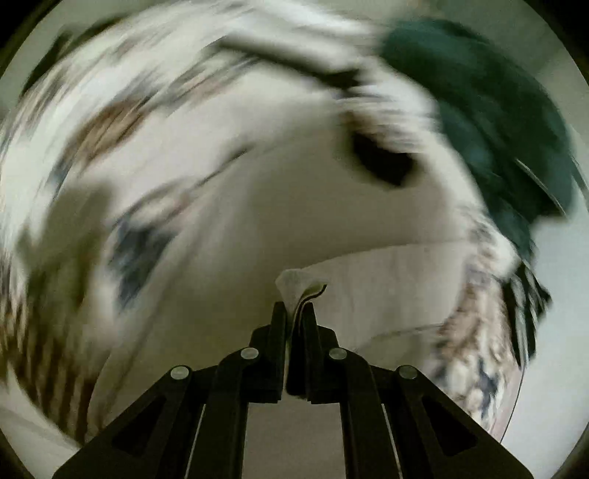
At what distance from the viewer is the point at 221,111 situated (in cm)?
11.8

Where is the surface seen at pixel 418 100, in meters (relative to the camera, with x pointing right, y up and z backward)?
(0.154, 0.177, -0.195)

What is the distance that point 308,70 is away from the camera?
0.153 m

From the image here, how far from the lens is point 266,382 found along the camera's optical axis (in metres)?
0.062

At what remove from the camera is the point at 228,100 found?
12.2cm

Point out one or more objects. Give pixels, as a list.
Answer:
- dark green cloth (486, 121)
- white garment (295, 283)

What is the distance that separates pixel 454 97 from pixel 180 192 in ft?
1.055

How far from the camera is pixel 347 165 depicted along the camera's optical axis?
131mm

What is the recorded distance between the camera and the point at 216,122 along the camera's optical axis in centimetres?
11.5

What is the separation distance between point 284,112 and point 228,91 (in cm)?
4.4

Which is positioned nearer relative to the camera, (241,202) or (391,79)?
(241,202)

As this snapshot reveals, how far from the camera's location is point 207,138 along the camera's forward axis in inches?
4.39

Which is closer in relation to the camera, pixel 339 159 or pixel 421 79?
pixel 339 159

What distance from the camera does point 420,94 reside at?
0.198 m

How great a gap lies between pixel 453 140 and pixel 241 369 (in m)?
0.285

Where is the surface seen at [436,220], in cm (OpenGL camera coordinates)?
(10.7, 2.0, -14.0)

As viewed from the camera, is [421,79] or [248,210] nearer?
[248,210]
